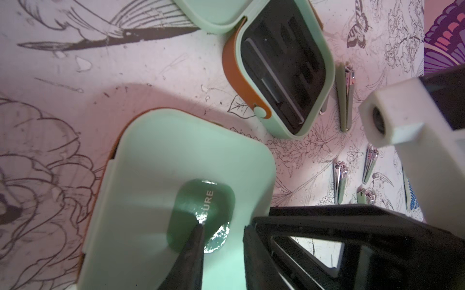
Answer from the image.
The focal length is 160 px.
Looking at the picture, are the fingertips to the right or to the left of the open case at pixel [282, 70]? left
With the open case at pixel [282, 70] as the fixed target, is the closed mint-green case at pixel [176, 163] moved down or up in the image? up
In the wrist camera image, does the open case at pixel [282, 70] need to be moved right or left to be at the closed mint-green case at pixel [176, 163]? left
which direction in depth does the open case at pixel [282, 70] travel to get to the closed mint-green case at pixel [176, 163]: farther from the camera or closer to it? closer
